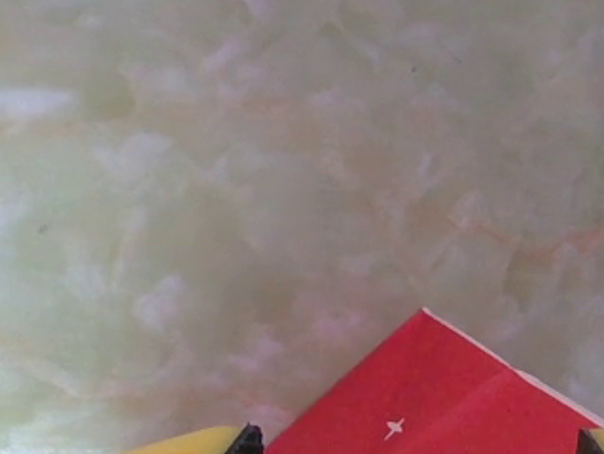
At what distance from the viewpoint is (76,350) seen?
0.203 metres

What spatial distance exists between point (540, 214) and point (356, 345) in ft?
0.236

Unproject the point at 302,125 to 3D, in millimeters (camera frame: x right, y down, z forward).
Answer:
(0, -28, 209)

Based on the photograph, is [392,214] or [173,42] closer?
[173,42]

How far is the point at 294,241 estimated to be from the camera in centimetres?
21.3

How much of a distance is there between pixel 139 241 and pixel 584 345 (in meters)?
0.148

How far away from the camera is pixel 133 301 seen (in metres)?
0.205

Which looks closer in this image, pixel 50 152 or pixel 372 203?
pixel 50 152

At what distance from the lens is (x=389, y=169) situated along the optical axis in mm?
217

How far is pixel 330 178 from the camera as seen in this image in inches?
8.40

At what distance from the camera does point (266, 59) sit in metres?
0.204

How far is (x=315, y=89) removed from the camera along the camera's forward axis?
0.209m

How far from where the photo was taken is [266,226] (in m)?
0.211

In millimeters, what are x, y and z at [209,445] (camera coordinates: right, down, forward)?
(-10, 24, 87)

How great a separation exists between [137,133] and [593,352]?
163 mm

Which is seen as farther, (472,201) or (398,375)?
(472,201)

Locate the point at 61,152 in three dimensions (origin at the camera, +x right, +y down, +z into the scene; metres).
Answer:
(-0.059, -0.019, 0.195)

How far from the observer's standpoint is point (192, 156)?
0.203 meters

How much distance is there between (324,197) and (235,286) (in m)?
0.035

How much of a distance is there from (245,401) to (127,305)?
4.3cm

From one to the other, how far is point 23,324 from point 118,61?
0.070 meters
